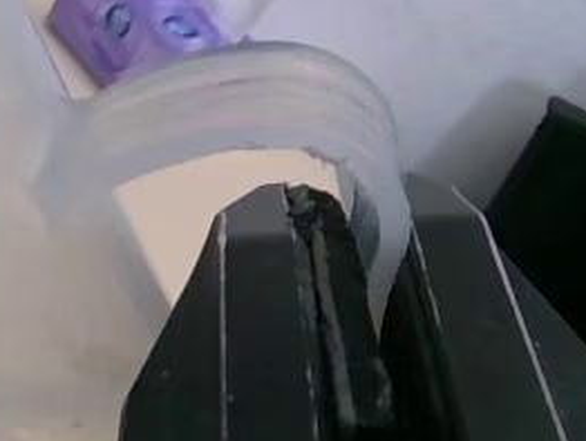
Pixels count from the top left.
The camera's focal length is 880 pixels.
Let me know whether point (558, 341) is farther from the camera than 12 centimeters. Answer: no
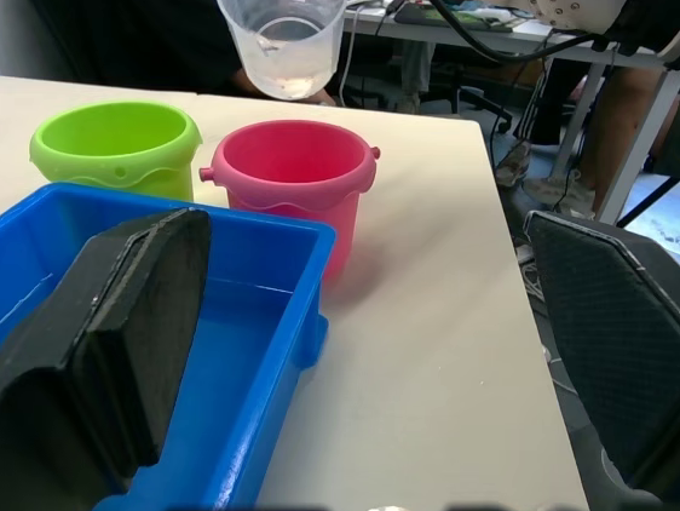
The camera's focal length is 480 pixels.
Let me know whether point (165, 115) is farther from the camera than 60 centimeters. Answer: no
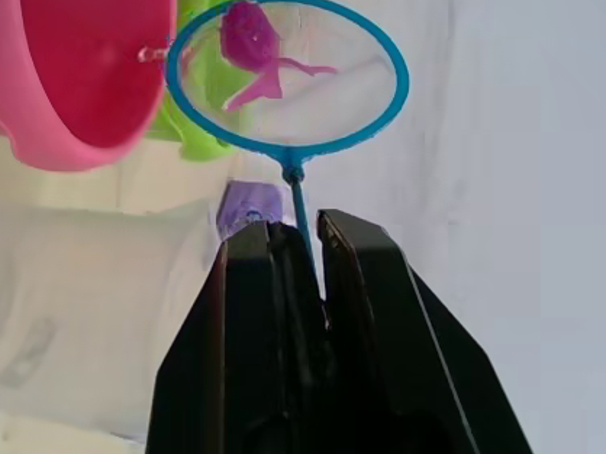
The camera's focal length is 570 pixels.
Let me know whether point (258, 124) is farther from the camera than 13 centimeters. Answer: yes
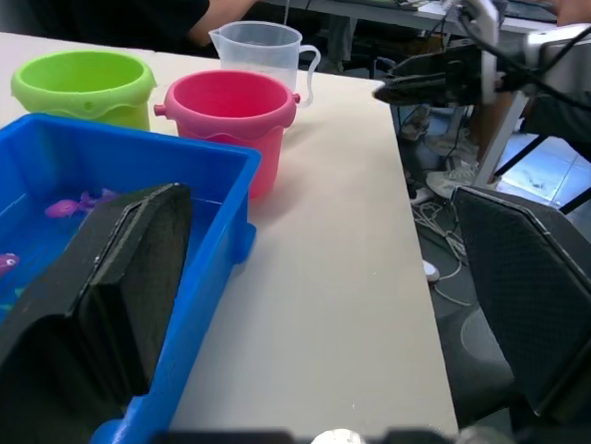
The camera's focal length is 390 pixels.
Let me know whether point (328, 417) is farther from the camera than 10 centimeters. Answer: yes
